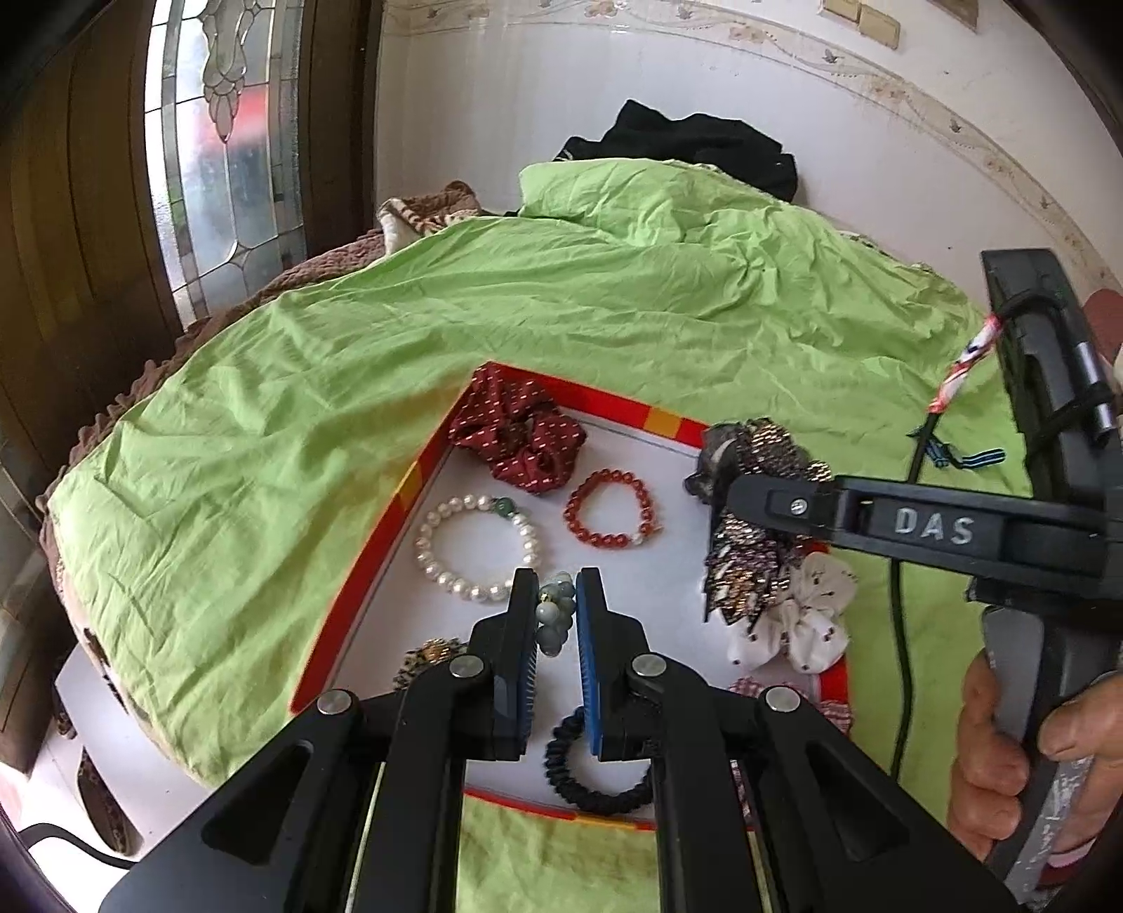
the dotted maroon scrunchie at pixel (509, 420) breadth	3.2 inches
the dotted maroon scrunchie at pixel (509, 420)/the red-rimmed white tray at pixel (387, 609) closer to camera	the red-rimmed white tray
